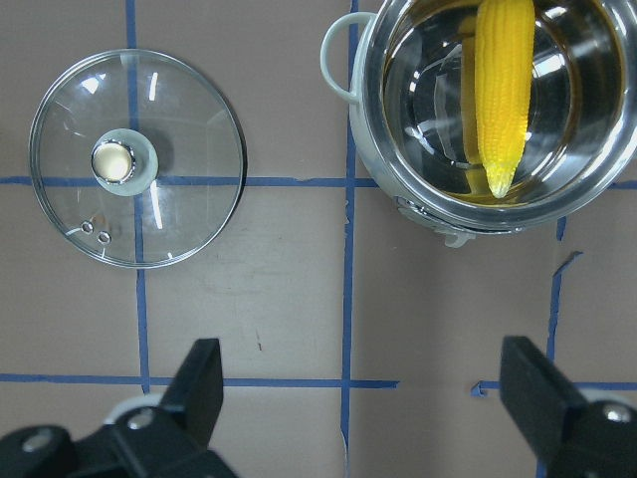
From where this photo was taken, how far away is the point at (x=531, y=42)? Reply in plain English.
It's 41.2 centimeters away.
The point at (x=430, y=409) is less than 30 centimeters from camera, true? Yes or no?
No
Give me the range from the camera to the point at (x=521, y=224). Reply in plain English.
It's 38.4 centimeters away.
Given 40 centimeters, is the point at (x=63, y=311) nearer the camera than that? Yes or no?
No
